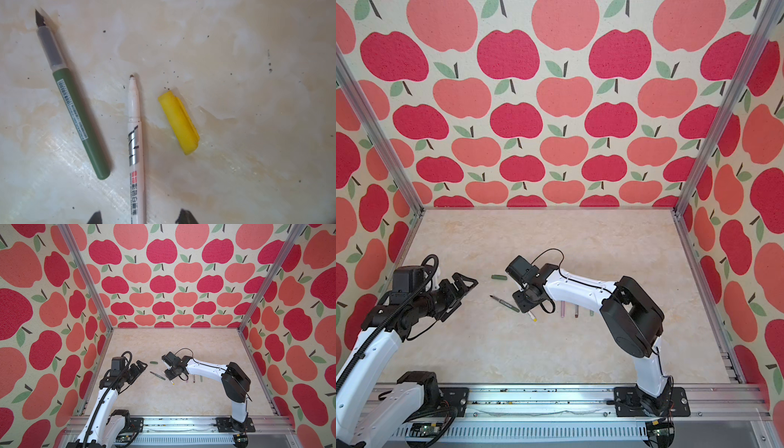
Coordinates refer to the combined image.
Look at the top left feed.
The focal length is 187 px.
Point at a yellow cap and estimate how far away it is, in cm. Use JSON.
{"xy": [179, 123], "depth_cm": 12.6}
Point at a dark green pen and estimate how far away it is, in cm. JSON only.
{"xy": [73, 106], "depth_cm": 13.1}
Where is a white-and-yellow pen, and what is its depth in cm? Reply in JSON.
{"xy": [136, 158], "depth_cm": 13.2}
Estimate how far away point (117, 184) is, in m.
0.14
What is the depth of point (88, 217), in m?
0.15
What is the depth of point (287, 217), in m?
0.13
